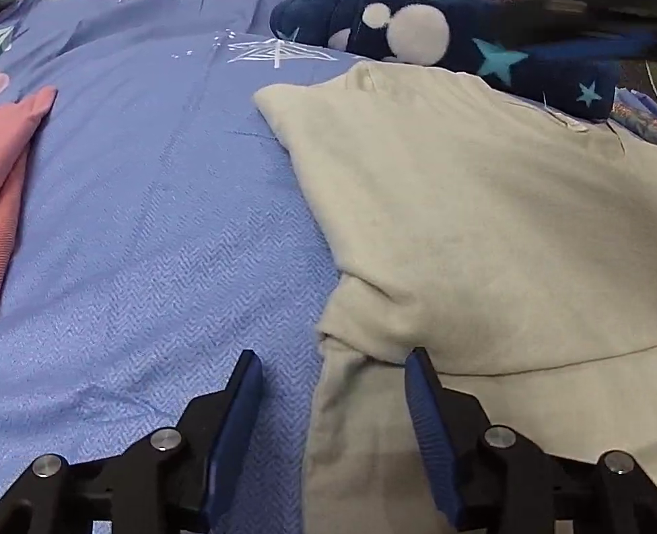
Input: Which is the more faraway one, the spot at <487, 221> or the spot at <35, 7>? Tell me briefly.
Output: Looks like the spot at <35, 7>.
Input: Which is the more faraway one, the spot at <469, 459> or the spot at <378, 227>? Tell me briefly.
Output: Looks like the spot at <378, 227>.
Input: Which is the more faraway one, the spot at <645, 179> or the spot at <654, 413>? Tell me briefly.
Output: Looks like the spot at <645, 179>.
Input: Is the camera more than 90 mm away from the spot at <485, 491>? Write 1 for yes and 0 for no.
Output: 0
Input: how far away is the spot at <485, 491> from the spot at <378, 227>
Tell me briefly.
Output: Close to 106 mm.
